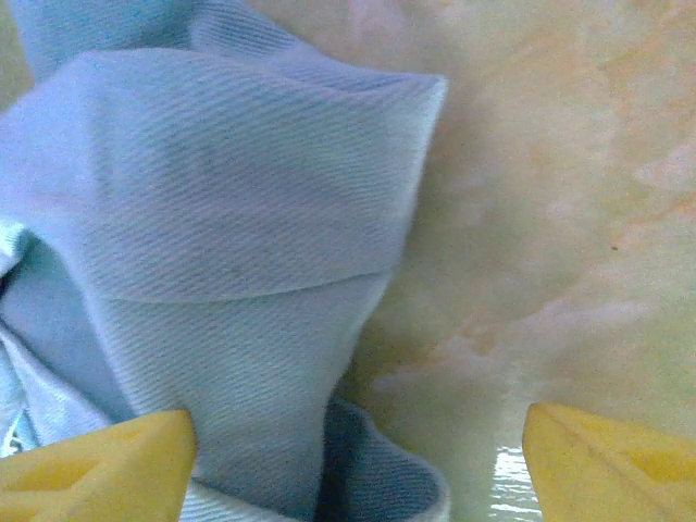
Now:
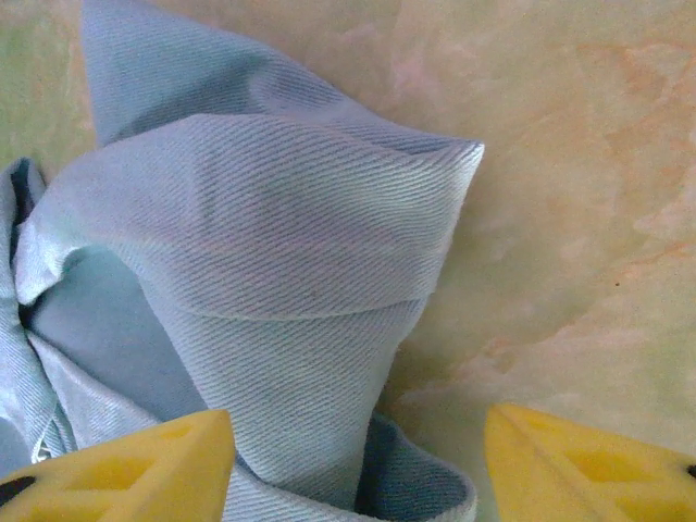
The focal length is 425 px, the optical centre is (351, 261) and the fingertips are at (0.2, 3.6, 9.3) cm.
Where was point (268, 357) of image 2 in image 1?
[190, 344]
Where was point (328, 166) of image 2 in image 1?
[245, 111]
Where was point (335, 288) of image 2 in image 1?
[263, 262]
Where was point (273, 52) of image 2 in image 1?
out of view
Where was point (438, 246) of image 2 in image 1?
[397, 208]
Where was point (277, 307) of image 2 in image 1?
[193, 286]
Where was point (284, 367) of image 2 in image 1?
[211, 354]
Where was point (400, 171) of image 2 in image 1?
[336, 113]
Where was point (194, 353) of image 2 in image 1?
[109, 343]
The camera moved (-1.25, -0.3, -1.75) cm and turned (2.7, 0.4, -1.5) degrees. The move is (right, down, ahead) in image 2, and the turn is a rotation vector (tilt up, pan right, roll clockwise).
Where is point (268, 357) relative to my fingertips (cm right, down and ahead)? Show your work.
Match in image 1: (190, 344)
Lens distortion: small
Corrected for the turn = (190, 344) rotated by (-2.7, -0.4, 1.5) degrees = (183, 361)
Shift in x = 183 - 268 = -85 px
Pixels from centre = 183 - 351 = -168 px
Depth = (focal length × move right - pixels from centre × move ahead) / shift = (425 × (-1.25) - (-168) × (-1.75)) / (-85) = (-531.25 - 294) / (-85) = -825.25 / (-85) = 9.7 cm
Right of the camera = (x - centre x) × depth / focal length = (268 - 351) × 9.7 / 425 = -1.9 cm
Down from the camera = (y - centre y) × depth / focal length = (357 - 261) × 9.7 / 425 = 2.2 cm
From the fingertips = (right, down, depth) - fingertips = (-1.9, 2.2, 9.7) - (0.2, 3.6, 9.3) = (-2.1, -1.4, 0.4) cm
Between the fingers? maybe
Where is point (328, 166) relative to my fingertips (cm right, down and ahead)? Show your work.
Match in image 1: (245, 111)
Lens distortion: small
Corrected for the turn = (245, 111) rotated by (-2.7, -0.4, 1.5) degrees = (247, 130)
Shift in x = 247 - 328 = -81 px
Pixels from centre = 247 - 351 = -104 px
Depth = (focal length × move right - pixels from centre × move ahead) / shift = (425 × (-1.25) - (-104) × (-1.75)) / (-81) = (-531.25 - 182) / (-81) = -713.25 / (-81) = 8.8 cm
Right of the camera = (x - centre x) × depth / focal length = (328 - 351) × 8.8 / 425 = -0.5 cm
Down from the camera = (y - centre y) × depth / focal length = (166 - 261) × 8.8 / 425 = -2.0 cm
From the fingertips = (right, down, depth) - fingertips = (-0.5, -2.0, 8.8) - (0.2, 3.6, 9.3) = (-0.7, -5.6, -0.5) cm
Between the fingers? no
